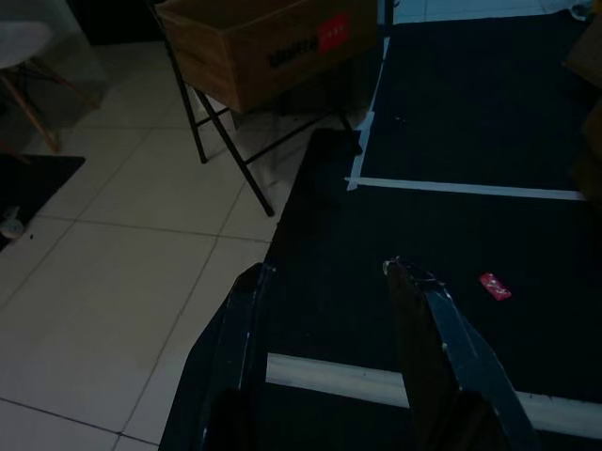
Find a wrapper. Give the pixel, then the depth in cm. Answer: <495, 287>, 86.5 centimeters
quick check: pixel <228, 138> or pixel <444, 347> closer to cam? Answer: pixel <444, 347>
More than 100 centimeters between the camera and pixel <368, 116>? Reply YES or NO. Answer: YES
